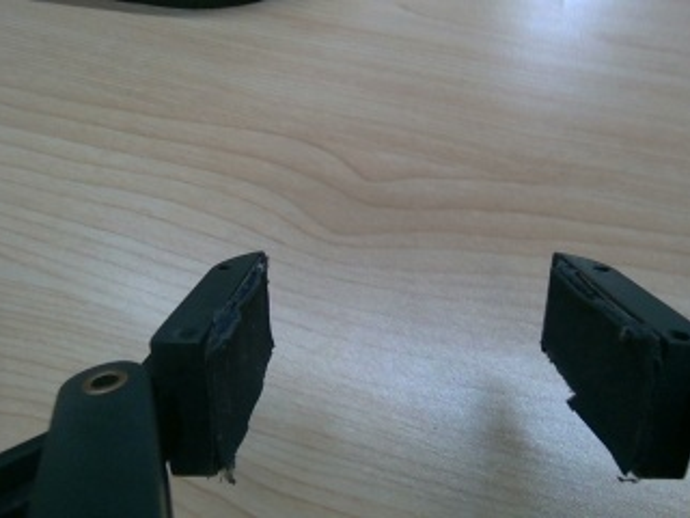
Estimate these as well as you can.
the depth at point column 522, row 428, in centimeters?
Answer:
12.3cm
what depth is point column 223, row 171 at
I need it in centimeters.
Answer:
18.0cm
Estimate depth: point column 656, row 48. I need it in centimeters.
Answer:
19.4cm
From this vantage point, how far off is point column 229, row 253, in centimeters?
Answer:
16.0cm
Depth order question: does point column 158, row 50 come after point column 525, row 275 going away from the camera?
Answer:
yep
Does point column 298, row 137 sit beyond the 40cm mark from the camera?
Answer:
nope
What distance is there between point column 158, row 50 and point column 525, row 275, in centimeters?
Answer:
19.4cm
